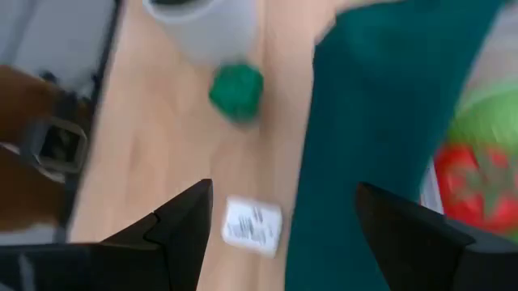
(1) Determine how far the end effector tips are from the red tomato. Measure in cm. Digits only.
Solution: 12.3
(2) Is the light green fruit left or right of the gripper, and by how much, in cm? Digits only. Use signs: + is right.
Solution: +13.9
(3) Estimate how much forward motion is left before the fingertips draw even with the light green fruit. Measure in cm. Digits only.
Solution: 6.9
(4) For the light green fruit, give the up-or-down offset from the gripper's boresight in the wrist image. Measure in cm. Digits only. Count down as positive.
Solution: -1.0
